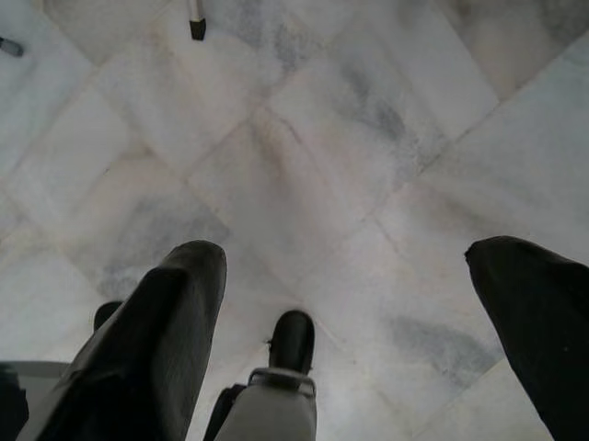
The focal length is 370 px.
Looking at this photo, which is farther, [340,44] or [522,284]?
[340,44]

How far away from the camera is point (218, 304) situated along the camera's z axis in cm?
9.8

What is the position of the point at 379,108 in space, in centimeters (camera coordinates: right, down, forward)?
(15.2, -19.5, 66.9)

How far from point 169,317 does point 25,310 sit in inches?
31.69

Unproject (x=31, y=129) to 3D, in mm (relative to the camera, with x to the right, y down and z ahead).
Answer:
(-507, -167, 701)

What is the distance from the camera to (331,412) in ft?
2.21

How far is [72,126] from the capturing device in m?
0.70

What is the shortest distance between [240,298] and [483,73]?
601 mm

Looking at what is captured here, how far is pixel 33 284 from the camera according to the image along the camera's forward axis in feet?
2.26

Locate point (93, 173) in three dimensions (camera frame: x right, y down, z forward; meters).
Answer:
(-0.383, -0.081, 0.694)

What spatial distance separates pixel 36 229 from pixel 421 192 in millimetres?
725

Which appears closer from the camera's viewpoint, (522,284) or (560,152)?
(522,284)

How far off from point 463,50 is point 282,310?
0.58 meters

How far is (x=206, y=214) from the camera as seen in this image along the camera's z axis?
26.87 inches

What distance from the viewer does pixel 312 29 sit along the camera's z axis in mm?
680

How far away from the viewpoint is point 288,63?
0.68m

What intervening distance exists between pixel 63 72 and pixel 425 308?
812 mm

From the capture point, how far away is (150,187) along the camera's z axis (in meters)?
0.69

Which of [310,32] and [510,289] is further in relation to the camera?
[310,32]

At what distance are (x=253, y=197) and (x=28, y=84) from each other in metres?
0.49

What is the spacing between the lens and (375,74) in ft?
2.20
